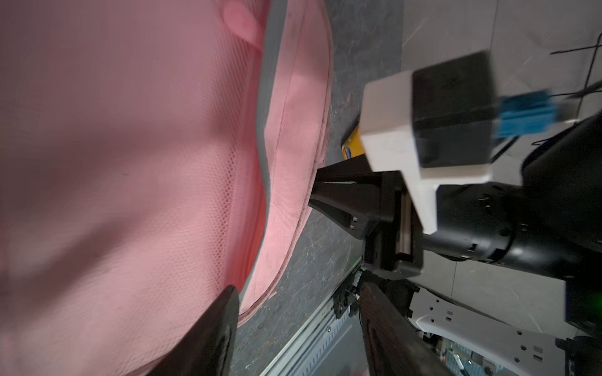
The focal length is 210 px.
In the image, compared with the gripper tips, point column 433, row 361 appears lower.
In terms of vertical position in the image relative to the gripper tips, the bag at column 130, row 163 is further up.
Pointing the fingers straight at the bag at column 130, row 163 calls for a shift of 2.8 inches to the left and 2.1 inches up.
